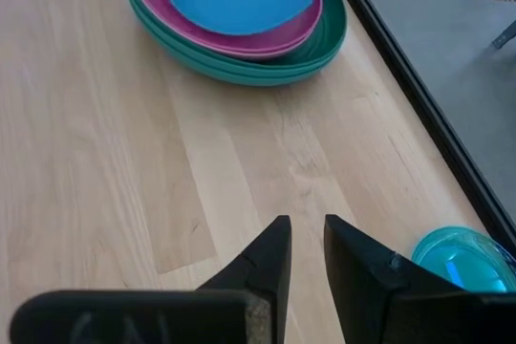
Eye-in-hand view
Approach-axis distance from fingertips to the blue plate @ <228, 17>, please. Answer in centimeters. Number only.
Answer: 25.2
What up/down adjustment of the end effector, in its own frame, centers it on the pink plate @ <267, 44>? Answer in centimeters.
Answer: up by 6.8
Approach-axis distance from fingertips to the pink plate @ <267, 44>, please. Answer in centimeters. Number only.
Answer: 23.2
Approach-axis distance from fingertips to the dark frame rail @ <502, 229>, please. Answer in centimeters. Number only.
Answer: 20.5
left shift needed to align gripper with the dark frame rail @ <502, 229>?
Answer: no
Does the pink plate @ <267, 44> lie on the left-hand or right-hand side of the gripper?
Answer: left
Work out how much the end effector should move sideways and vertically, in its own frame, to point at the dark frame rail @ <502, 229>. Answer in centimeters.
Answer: right by 24.2, down by 12.3
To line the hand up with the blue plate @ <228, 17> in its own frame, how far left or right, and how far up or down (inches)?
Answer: left by 2.3, up by 3.7
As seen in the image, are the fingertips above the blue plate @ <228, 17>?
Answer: no
